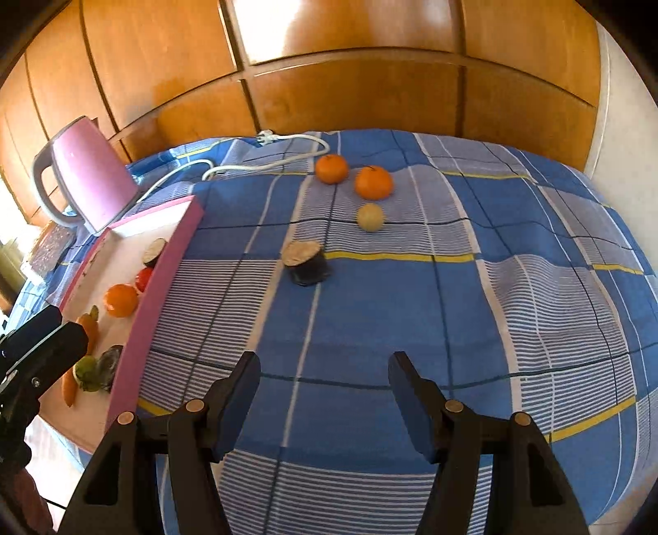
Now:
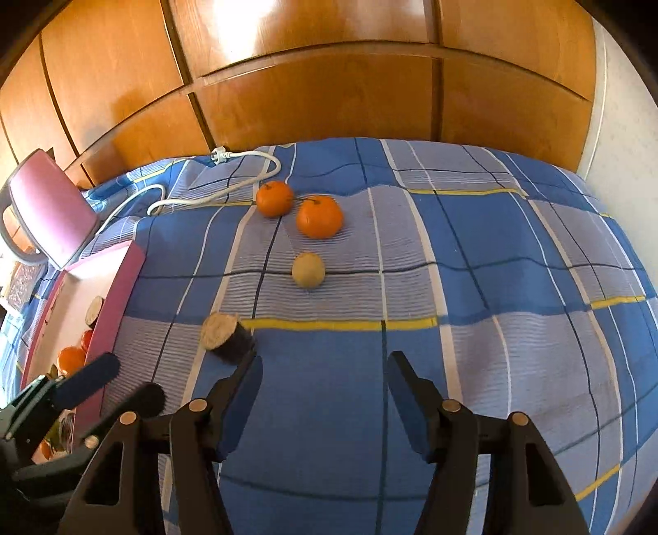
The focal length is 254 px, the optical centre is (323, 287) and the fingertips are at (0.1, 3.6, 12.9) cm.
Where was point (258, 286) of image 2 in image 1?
[326, 229]
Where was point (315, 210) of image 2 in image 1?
[372, 176]
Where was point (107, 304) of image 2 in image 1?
[170, 246]
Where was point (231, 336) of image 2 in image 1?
[316, 254]
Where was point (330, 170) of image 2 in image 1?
[374, 153]
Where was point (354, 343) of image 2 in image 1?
[412, 268]
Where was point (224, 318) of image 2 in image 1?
[306, 244]
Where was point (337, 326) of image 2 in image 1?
[397, 257]
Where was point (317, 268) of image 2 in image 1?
[378, 216]
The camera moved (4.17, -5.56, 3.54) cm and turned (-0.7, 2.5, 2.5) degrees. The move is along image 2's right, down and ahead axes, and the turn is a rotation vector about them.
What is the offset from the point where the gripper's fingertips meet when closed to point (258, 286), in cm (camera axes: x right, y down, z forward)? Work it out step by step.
Match in image 1: (326, 229)
Lens distortion: small
With the camera's turn undone = (326, 229) rotated by (0.7, -2.5, -2.5) degrees = (312, 226)
Disparity in y = 226 - 286 = -60 px
Pixels from centre = 226 - 287 = -61 px
Depth = (focal length · move down - pixels from centre · move ahead) / disparity = (254 · (-5.56) - (-61) · 3.54) / (-60) = (-1412.24 - (-215.94)) / (-60) = -1196.3 / (-60) = 19.9 cm
Right of the camera = (x - centre x) · depth / focal length = (258 - 323) · 19.9 / 254 = -5.1 cm
Down from the camera = (y - centre y) · depth / focal length = (286 - 287) · 19.9 / 254 = -0.1 cm
Offset = (right, down, depth) - fingertips = (-5.1, -0.1, 19.9) - (0.1, 3.6, 12.9) = (-5.2, -3.7, 7.0) cm
Between the fingers? no
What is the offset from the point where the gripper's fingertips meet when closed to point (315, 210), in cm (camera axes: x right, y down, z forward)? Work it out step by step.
Match in image 1: (372, 176)
Lens distortion: too large to triangulate
Depth by eye ≈ 20.5 cm
Right of the camera ≈ -0.7 cm
Down from the camera ≈ -6.4 cm
Offset = (right, down, depth) - fingertips = (-0.7, -6.4, 20.5) - (0.1, 3.6, 12.9) = (-0.8, -10.0, 7.6) cm
Between the fingers? no
